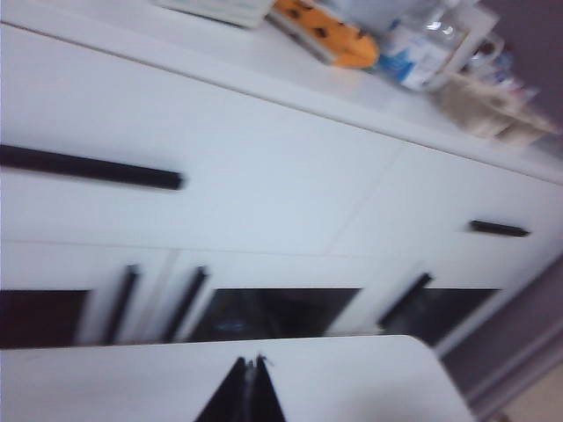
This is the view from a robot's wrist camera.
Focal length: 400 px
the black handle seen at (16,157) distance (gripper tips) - 28.2 cm
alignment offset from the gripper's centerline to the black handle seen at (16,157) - 19.0 cm left / 2.7 cm down
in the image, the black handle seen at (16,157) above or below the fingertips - above
